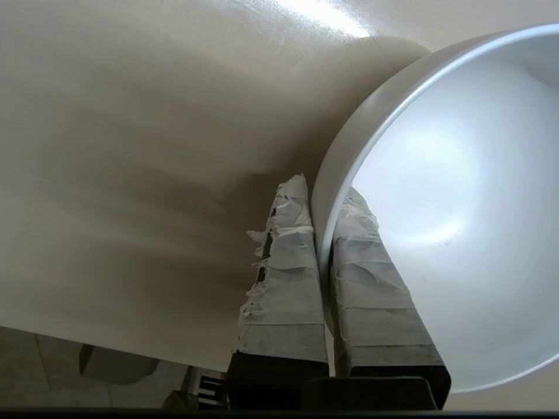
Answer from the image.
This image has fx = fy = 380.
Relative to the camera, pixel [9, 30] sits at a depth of 12.0 cm.
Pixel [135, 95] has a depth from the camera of 13.3 cm.
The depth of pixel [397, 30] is 14.1 cm.
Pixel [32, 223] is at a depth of 14.4 cm.
